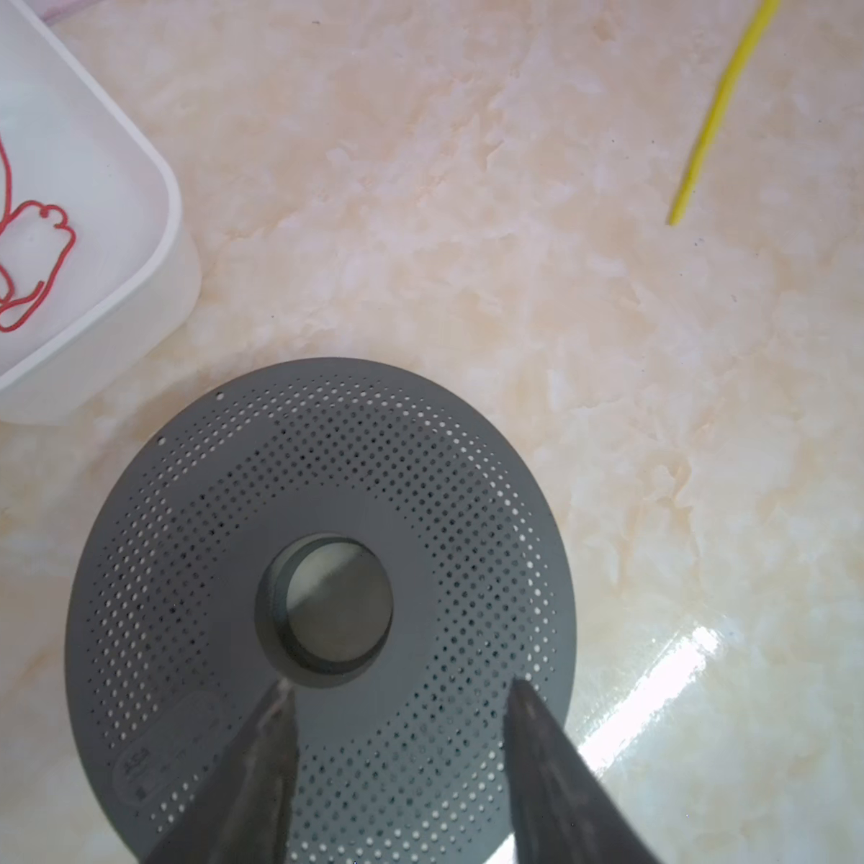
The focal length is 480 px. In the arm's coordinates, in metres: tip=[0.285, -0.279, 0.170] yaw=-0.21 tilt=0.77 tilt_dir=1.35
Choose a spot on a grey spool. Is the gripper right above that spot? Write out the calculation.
Grey spool: at (322, 448)
Where the gripper would land: (389, 654)
Offset right in the image ≈ -0.029 m
Offset up in the image ≈ 0.077 m
Image right, in the arm's axes = (cos(yaw), sin(yaw)) = (cos(-0.21), sin(-0.21)) = (0.978, -0.208)
Image up, in the arm's axes = (-sin(yaw), cos(yaw)) = (0.208, 0.978)
Move = offset right · image right + offset up · image up = -0.029 · (0.978, -0.208) + 0.077 · (0.208, 0.978) = (-0.012, 0.081) m
New position = tip + move = (0.285, -0.279) + (-0.012, 0.081) = (0.273, -0.198) m
Length of the move = √((-0.012)² + 0.081²) = 0.082 m
Lined up (within 0.02 m)? 0.082 ≥ 0.02, so no
